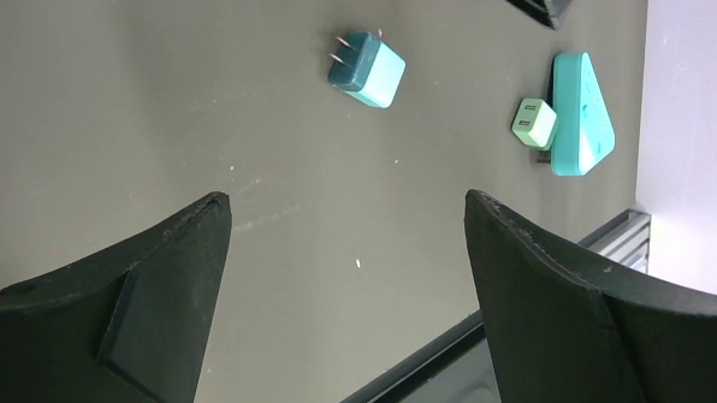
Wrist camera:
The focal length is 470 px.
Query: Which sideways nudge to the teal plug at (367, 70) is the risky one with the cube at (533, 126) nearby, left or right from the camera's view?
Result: Right
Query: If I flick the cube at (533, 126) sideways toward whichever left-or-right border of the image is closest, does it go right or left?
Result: Right
